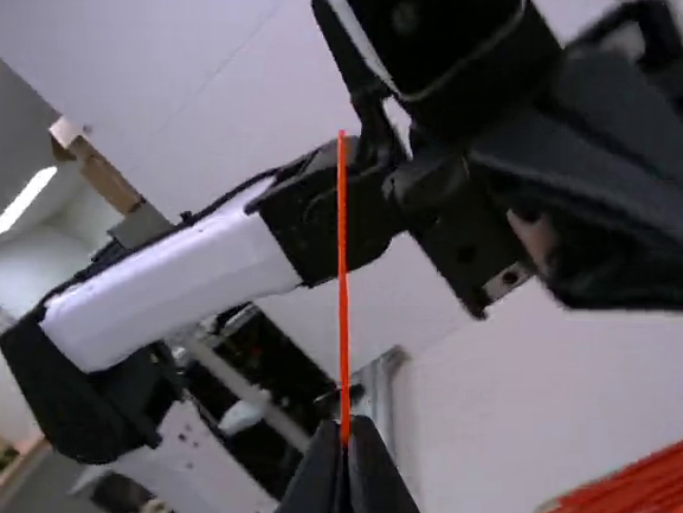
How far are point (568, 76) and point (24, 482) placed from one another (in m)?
2.946

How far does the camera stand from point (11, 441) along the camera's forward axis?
2.799 meters

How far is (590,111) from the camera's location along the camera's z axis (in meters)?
0.115

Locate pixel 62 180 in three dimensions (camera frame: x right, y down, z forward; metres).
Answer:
(-2.624, -0.710, 4.365)

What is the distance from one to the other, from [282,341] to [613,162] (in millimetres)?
1814

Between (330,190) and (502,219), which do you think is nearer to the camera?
(502,219)

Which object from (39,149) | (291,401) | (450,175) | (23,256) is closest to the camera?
(450,175)

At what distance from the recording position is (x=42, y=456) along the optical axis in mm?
2386

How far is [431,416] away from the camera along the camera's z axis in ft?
2.368

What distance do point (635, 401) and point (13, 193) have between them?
4.508 m

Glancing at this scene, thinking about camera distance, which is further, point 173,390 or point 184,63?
point 184,63

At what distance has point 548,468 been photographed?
51.9cm

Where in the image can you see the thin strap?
(342, 281)

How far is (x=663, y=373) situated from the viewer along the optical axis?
20.02 inches

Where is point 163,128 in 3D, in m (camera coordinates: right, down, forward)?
(-0.280, -0.202, 0.739)

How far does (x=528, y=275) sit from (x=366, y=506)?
12.7 centimetres

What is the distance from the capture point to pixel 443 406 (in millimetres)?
721

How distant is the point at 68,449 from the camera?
32.4 cm
